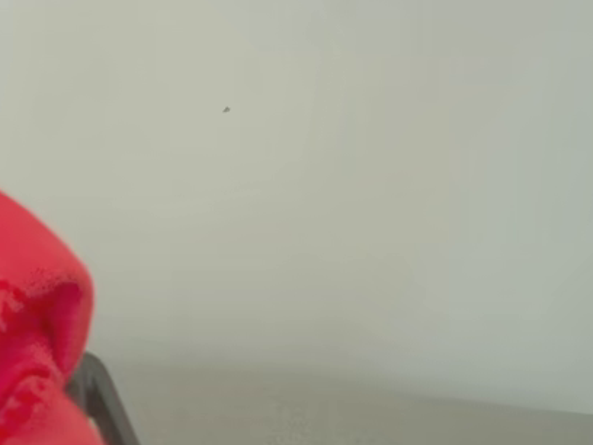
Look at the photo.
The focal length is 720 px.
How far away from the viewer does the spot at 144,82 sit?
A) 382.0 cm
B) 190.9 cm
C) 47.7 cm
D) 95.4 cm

C)

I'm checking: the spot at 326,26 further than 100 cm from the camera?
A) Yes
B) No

B)

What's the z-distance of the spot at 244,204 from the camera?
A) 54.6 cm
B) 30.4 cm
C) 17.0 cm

A)

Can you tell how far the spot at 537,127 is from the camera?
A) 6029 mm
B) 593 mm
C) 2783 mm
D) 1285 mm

B)

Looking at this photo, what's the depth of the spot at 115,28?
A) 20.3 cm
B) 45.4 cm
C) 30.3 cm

B)

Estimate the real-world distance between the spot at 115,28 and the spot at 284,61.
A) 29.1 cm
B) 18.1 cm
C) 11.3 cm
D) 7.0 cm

C)

